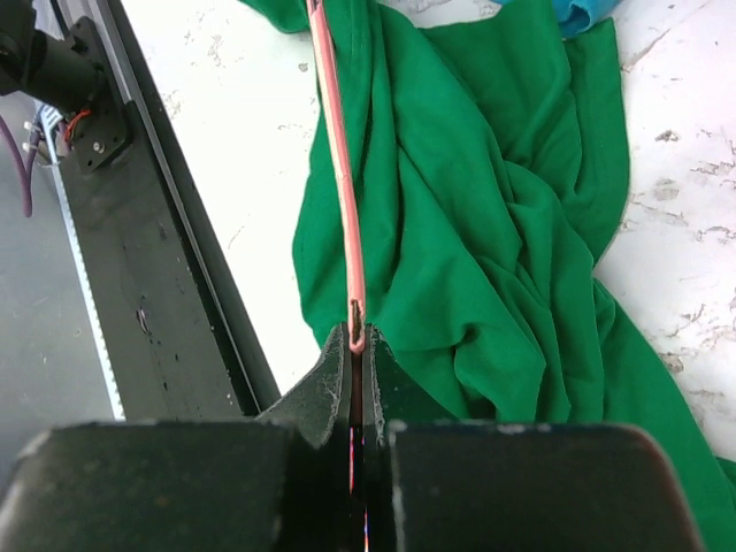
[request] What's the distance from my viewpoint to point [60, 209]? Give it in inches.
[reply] 18.8 inches.
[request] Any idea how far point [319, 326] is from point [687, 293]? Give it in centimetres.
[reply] 21.5 centimetres.
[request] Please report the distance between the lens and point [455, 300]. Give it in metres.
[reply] 0.219 metres.
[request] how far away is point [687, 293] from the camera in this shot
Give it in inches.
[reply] 9.5 inches.
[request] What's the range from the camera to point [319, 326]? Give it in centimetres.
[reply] 30.0 centimetres.
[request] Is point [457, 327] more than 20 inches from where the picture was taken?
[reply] Nope.
